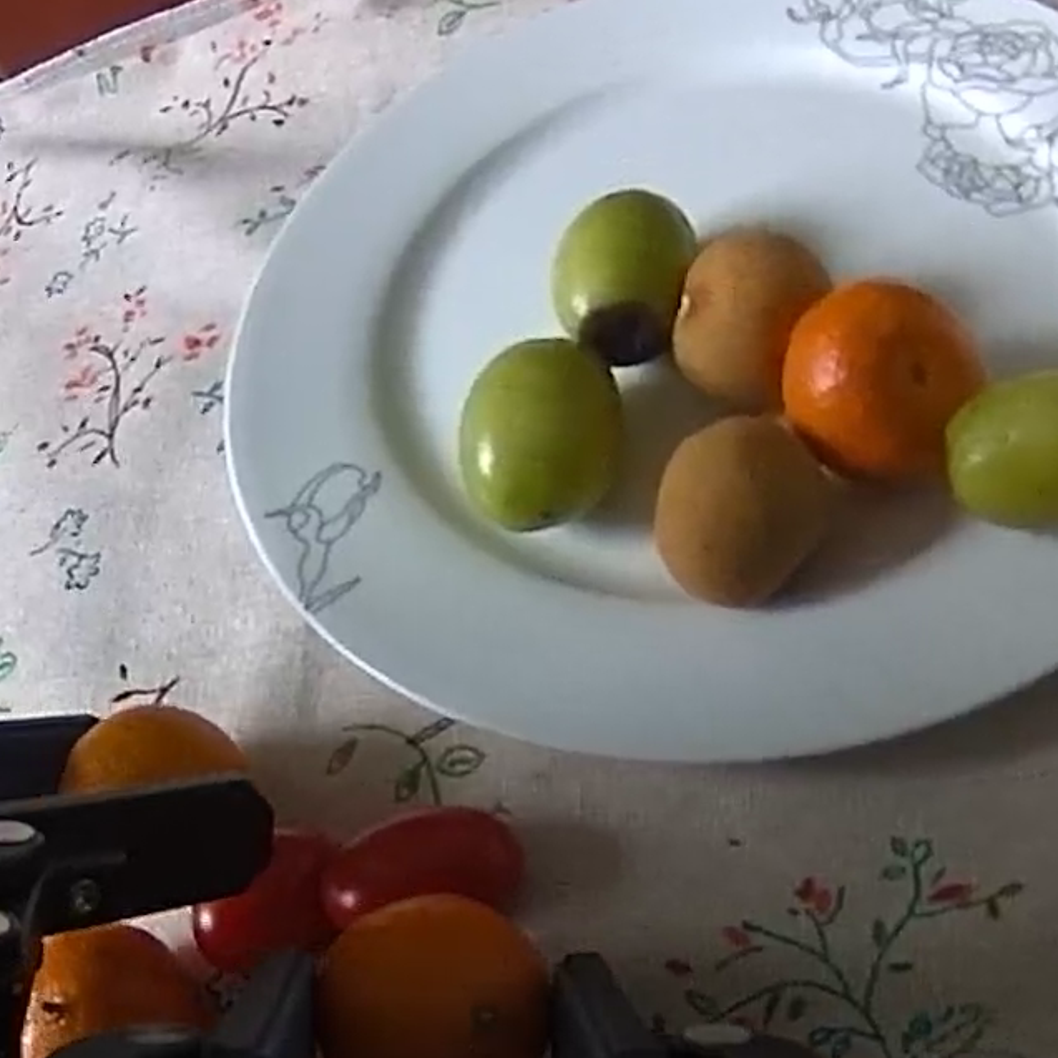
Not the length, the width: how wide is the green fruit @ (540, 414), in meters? 0.027 m.
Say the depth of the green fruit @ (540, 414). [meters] 0.197 m.
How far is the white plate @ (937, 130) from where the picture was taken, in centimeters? 22.4 cm.
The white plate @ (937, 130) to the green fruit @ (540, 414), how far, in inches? 4.6 in.
